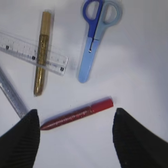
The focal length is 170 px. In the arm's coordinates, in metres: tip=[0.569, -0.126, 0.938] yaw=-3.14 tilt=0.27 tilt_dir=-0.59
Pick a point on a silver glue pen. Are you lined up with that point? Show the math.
Silver glue pen: pixel (5, 85)
Spot straight below the gripper: (95, 68)
Gap right in the image ≈ -0.147 m
Gap up in the image ≈ -0.034 m
Image right, in the arm's axes = (cos(yaw), sin(yaw)) = (cos(-3.14), sin(-3.14)) = (-1.000, -0.002)
Image up, in the arm's axes = (-sin(yaw), cos(yaw)) = (0.002, -1.000)
Move = gap right * image right + gap up * image up = -0.147 * (-1.000, -0.002) + (-0.034) * (0.002, -1.000) = (0.147, 0.034) m
Goal = tip + move = (0.569, -0.126) + (0.147, 0.034) = (0.716, -0.092) m
Distance to move = sqrt(0.147^2 + 0.034^2) = 0.151 m
Lined up (within 0.02 m)? 0.151 >= 0.02, so no
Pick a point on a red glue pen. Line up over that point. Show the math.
Red glue pen: pixel (77, 113)
Spot straight below the gripper: (95, 68)
Gap right in the image ≈ -0.025 m
Gap up in the image ≈ -0.071 m
Image right, in the arm's axes = (cos(yaw), sin(yaw)) = (cos(-3.14), sin(-3.14)) = (-1.000, -0.002)
Image up, in the arm's axes = (-sin(yaw), cos(yaw)) = (0.002, -1.000)
Move = gap right * image right + gap up * image up = -0.025 * (-1.000, -0.002) + (-0.071) * (0.002, -1.000) = (0.025, 0.071) m
Goal = tip + move = (0.569, -0.126) + (0.025, 0.071) = (0.594, -0.055) m
Distance to move = sqrt(0.025^2 + 0.071^2) = 0.075 m
Already lined up (within 0.02 m)? 0.075 >= 0.02, so no
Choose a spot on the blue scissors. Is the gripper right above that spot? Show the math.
Blue scissors: pixel (94, 38)
Spot straight below the gripper: (95, 68)
Gap right in the image ≈ -0.003 m
Gap up in the image ≈ 0.043 m
Image right, in the arm's axes = (cos(yaw), sin(yaw)) = (cos(-3.14), sin(-3.14)) = (-1.000, -0.002)
Image up, in the arm's axes = (-sin(yaw), cos(yaw)) = (0.002, -1.000)
Move = gap right * image right + gap up * image up = -0.003 * (-1.000, -0.002) + 0.043 * (0.002, -1.000) = (0.003, -0.043) m
Goal = tip + move = (0.569, -0.126) + (0.003, -0.043) = (0.572, -0.169) m
Distance to move = sqrt(0.003^2 + (-0.043)^2) = 0.043 m
Lined up (within 0.02 m)? 0.043 >= 0.02, so no
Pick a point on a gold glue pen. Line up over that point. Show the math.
Gold glue pen: pixel (42, 52)
Spot straight below the gripper: (95, 68)
Gap right in the image ≈ -0.082 m
Gap up in the image ≈ 0.022 m
Image right, in the arm's axes = (cos(yaw), sin(yaw)) = (cos(-3.14), sin(-3.14)) = (-1.000, -0.002)
Image up, in the arm's axes = (-sin(yaw), cos(yaw)) = (0.002, -1.000)
Move = gap right * image right + gap up * image up = -0.082 * (-1.000, -0.002) + 0.022 * (0.002, -1.000) = (0.082, -0.022) m
Goal = tip + move = (0.569, -0.126) + (0.082, -0.022) = (0.651, -0.148) m
Distance to move = sqrt(0.082^2 + (-0.022)^2) = 0.085 m
Already lined up (within 0.02 m)? 0.085 >= 0.02, so no
